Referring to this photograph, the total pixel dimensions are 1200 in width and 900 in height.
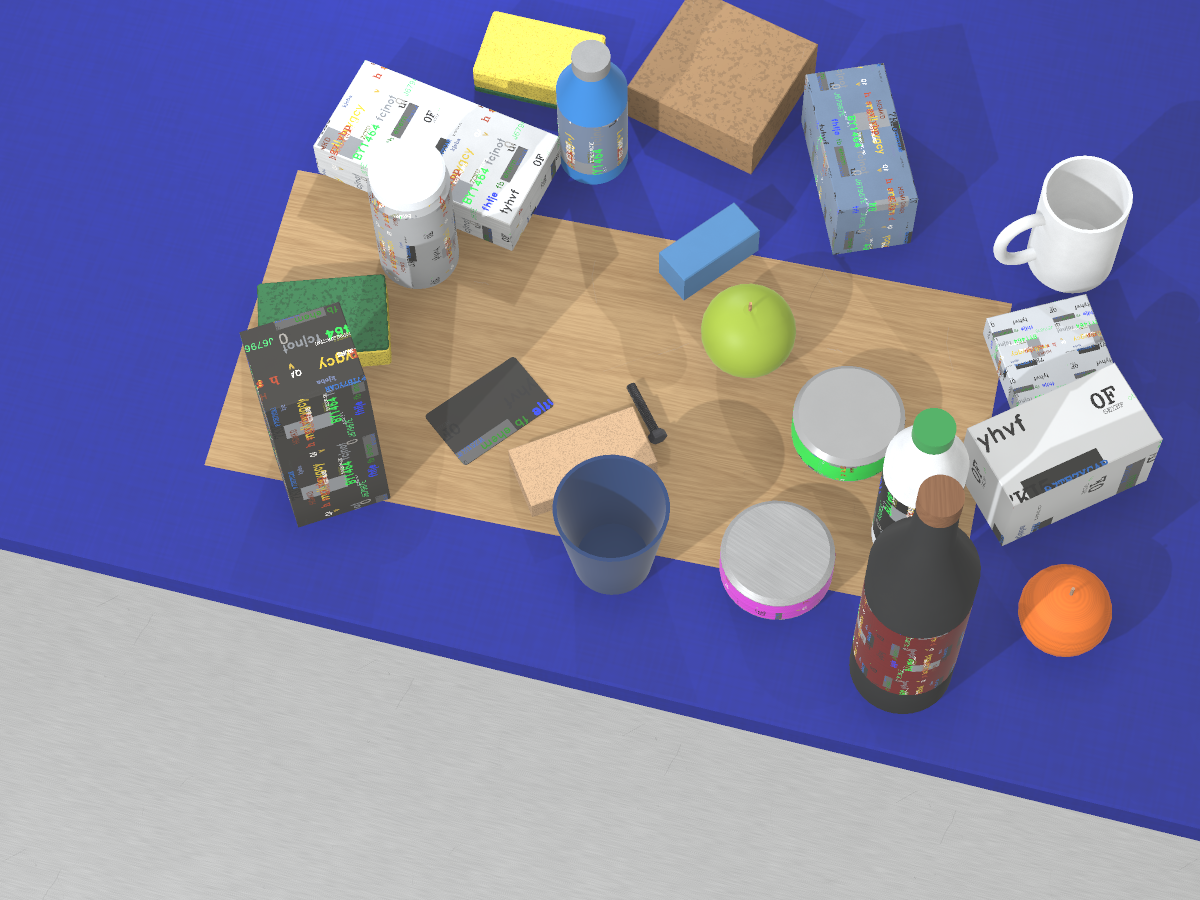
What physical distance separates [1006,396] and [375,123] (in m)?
0.54

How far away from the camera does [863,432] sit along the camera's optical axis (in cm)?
203.2

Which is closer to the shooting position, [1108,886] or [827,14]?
[827,14]

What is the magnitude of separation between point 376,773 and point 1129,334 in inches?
42.19

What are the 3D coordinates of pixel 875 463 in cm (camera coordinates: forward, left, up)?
(202.9, -20.7, -1.0)

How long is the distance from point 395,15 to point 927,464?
0.65 metres

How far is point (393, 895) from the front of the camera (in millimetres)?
2783

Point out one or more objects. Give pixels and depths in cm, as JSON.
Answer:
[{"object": "can", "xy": [777, 560], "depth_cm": 198.8}, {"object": "cup", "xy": [611, 521], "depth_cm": 203.3}]

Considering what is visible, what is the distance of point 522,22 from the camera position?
2203 millimetres

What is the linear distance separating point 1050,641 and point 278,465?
23.26 inches

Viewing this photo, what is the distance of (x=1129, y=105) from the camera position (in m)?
2.19

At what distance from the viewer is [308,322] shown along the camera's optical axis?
1.89 metres

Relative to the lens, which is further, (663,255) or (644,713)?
(644,713)

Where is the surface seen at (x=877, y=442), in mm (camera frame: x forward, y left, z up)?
(2028, -209, 6)

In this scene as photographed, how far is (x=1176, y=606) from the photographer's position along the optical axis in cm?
200.5

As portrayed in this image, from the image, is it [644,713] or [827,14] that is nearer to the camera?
[827,14]

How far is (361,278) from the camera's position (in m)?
2.10

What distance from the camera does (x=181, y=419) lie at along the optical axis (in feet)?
6.84
